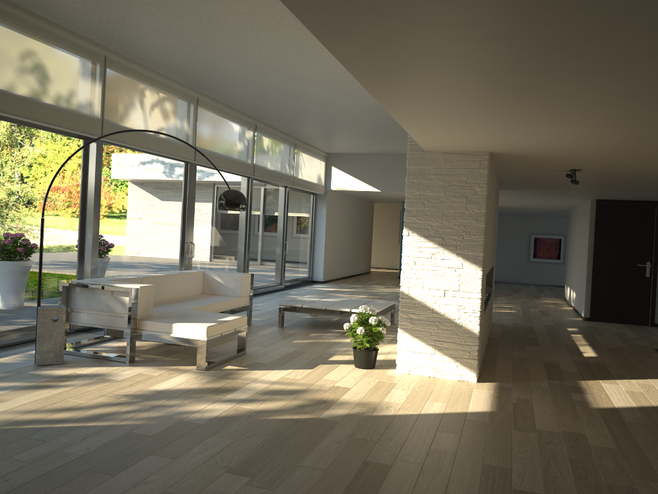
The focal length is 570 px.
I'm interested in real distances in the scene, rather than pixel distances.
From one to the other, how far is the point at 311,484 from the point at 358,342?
2.37 metres

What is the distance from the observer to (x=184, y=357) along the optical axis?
5185mm

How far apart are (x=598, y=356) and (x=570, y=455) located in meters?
3.36

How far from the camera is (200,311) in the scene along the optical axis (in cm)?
557

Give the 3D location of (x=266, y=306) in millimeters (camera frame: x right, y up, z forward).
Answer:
(-981, -1046, 8925)

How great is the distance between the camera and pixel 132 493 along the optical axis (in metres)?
2.55

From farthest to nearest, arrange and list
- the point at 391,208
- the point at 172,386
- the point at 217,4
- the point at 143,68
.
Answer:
the point at 391,208, the point at 143,68, the point at 217,4, the point at 172,386

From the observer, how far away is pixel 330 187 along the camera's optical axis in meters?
13.3

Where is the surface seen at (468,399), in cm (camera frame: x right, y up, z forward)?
(105, -121, 432)

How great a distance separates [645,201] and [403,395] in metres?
6.56

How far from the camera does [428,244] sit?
4948 millimetres

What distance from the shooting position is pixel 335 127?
10.0 metres

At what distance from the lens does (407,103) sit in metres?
3.20

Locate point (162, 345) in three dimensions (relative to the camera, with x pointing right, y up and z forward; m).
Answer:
(-1.66, -1.05, 5.69)

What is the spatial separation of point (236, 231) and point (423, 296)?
501 cm

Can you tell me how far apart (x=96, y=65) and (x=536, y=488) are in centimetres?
560

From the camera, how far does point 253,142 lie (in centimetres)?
962

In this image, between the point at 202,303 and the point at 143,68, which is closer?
the point at 202,303

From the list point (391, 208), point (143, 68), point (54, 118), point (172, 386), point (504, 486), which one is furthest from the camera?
point (391, 208)

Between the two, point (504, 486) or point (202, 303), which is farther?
point (202, 303)

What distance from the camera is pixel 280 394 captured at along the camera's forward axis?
4.19 meters

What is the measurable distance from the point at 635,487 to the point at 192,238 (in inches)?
248
